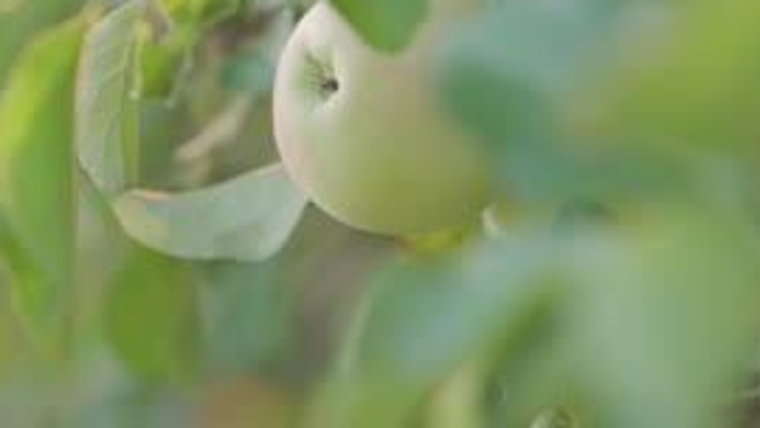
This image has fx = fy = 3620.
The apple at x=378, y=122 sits 33.5 in from the camera.
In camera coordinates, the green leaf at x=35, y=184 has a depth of 35.7 in.
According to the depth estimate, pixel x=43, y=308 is 38.5 in from the camera.
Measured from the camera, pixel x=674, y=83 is 25.5 in away.
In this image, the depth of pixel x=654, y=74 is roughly 25.4 in.
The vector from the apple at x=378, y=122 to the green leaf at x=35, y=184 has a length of 4.0 in.
